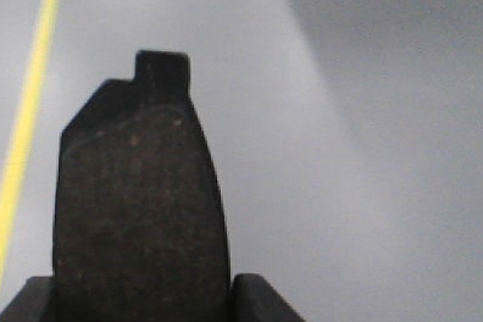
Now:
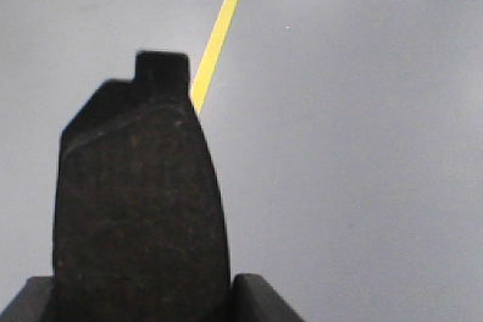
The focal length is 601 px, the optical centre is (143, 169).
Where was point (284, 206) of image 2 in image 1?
hidden
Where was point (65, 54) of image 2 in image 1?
out of view
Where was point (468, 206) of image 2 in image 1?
[267, 141]
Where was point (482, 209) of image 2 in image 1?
[277, 140]
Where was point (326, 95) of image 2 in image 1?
hidden
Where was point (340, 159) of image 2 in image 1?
hidden
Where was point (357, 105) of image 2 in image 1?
hidden
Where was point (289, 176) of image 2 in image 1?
hidden
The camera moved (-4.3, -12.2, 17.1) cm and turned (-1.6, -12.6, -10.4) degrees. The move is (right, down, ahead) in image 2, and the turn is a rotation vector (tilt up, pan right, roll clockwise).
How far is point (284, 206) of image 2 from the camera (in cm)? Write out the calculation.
Same point in image 1: hidden, so can't triangulate
Estimated depth ~ 156.5 cm
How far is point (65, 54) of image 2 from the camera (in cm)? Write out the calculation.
Same point in image 1: out of view, so can't triangulate
Estimated depth ~ 230.8 cm
